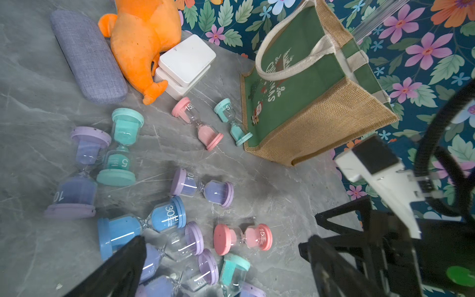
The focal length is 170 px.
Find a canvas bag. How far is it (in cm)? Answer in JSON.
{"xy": [315, 100], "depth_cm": 27.4}
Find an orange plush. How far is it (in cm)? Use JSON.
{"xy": [144, 28], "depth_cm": 28.6}
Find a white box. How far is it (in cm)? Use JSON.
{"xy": [185, 61], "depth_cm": 33.1}
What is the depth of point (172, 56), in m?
0.315
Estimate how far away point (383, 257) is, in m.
0.146
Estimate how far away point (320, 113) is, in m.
0.294
